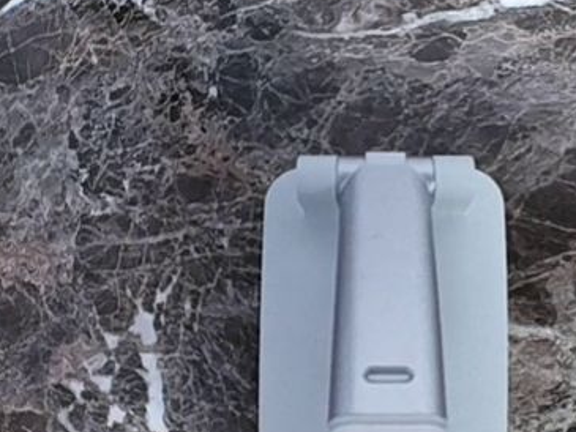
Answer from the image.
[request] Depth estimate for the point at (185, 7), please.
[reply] 18.0 cm
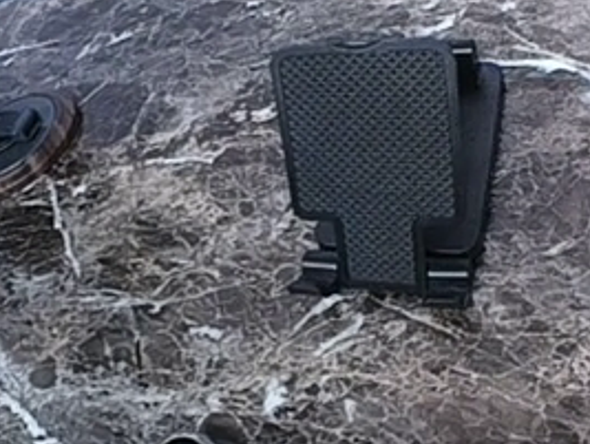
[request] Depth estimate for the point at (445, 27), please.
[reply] 39.4 cm
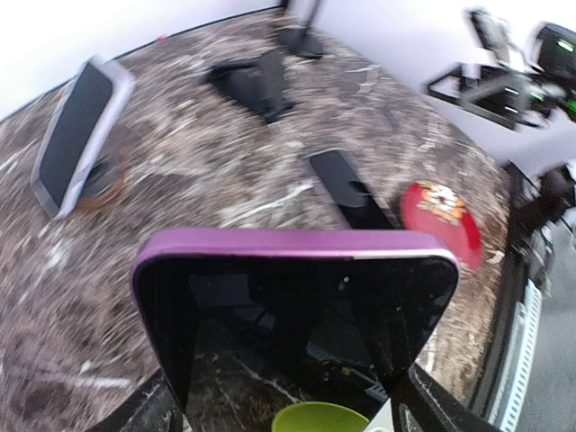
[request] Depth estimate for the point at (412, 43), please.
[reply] 60.0 cm
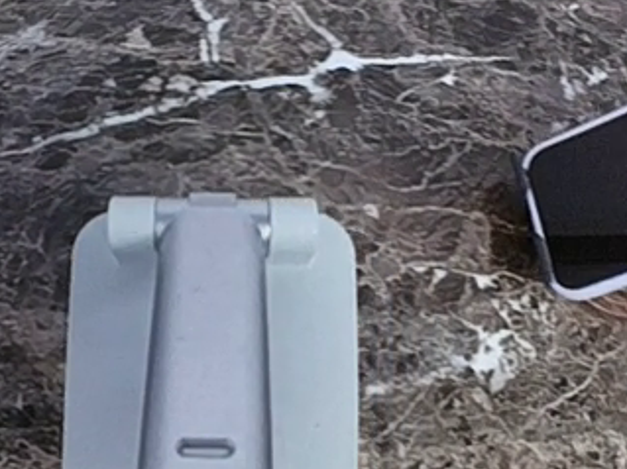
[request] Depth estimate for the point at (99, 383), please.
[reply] 14.3 cm
